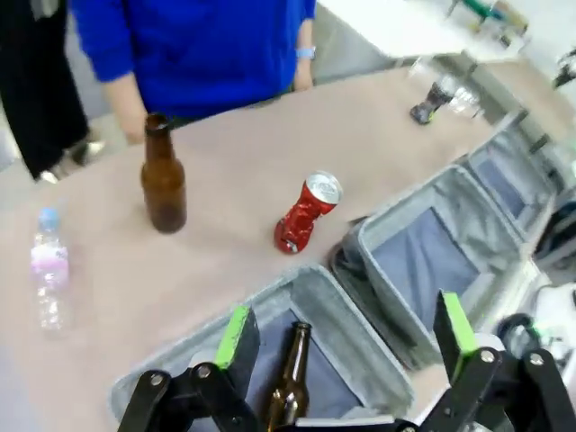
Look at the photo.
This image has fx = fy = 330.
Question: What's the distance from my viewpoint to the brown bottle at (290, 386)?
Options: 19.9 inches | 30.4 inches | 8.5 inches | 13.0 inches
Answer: 13.0 inches

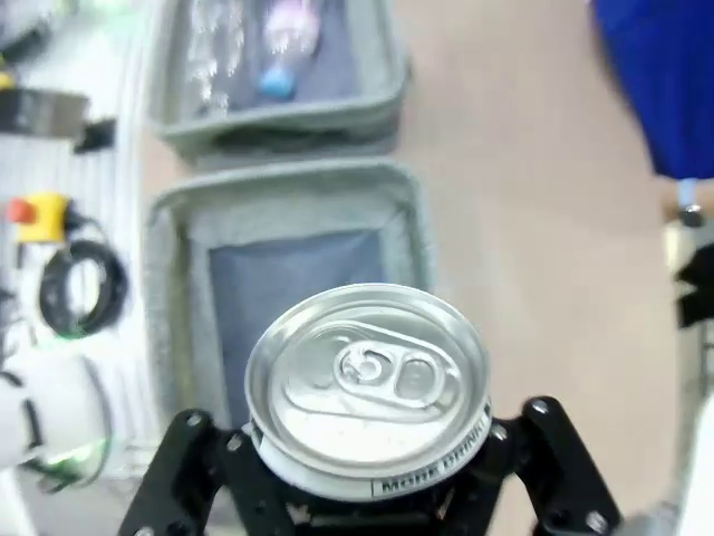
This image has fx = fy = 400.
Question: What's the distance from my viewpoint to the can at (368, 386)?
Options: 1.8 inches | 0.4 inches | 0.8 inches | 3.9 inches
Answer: 3.9 inches

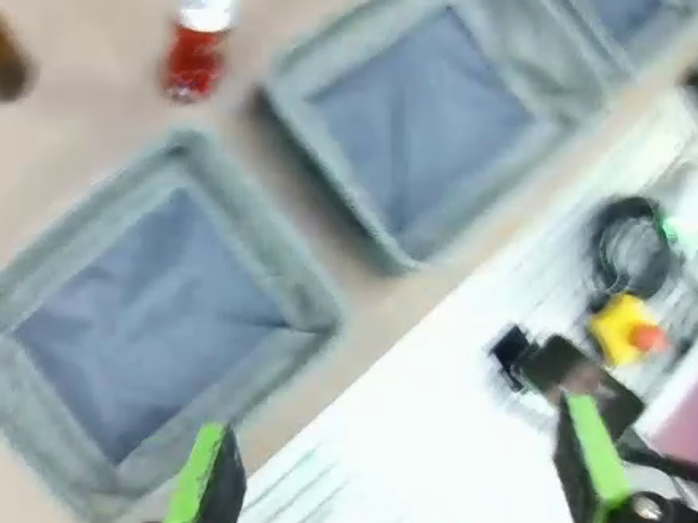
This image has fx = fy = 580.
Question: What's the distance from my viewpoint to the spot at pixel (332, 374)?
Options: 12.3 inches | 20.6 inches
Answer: 20.6 inches

